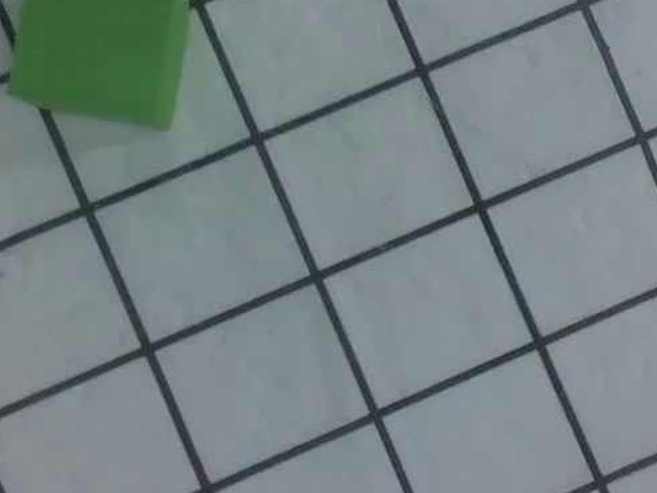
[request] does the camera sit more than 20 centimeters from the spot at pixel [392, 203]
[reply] yes
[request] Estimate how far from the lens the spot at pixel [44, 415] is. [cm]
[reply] around 32.0 centimeters
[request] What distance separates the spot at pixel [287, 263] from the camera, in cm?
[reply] around 32.3 centimeters
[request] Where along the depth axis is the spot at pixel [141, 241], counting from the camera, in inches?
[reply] around 12.7 inches
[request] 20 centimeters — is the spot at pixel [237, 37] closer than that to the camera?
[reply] no
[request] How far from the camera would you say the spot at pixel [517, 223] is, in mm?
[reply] around 326 millimeters
